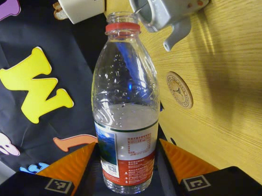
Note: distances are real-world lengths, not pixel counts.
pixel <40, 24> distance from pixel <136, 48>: 66 centimetres.
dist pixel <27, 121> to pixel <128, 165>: 77 centimetres.
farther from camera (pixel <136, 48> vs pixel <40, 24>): Pixel <40, 24>.
